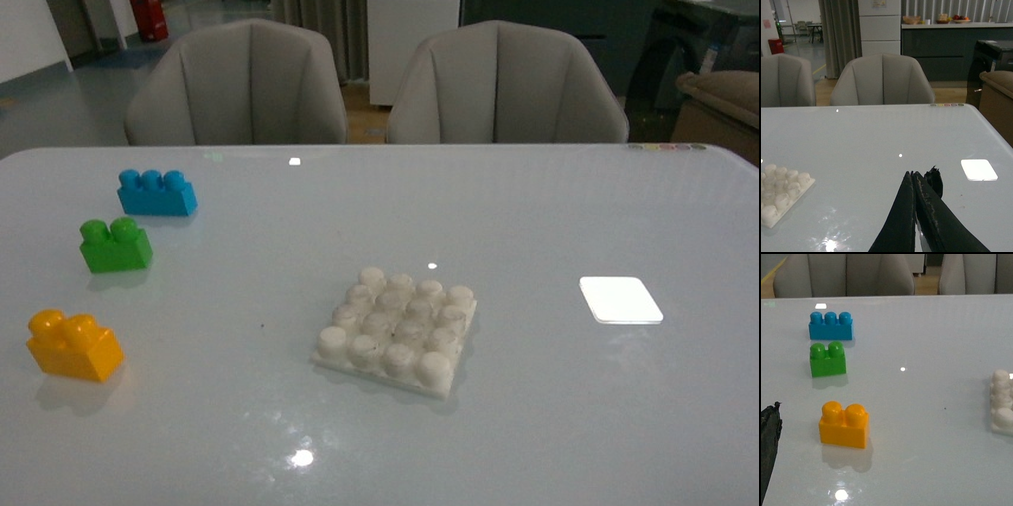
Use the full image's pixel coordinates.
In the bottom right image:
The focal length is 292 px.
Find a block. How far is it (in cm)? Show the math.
Location: (844, 424)
Opposite edges: (819, 421), (868, 427)
Size in pixels = sqrt((868 - 819)^2 + (427 - 421)^2) = 49 px
Actual size ≈ 6.6 cm
Distance from the camera = focal length * actual size / size in pixels = 292 * 6.6 / 49 = 39.3 cm
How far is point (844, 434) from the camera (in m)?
0.390
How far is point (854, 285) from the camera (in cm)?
106.0
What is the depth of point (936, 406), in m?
0.468
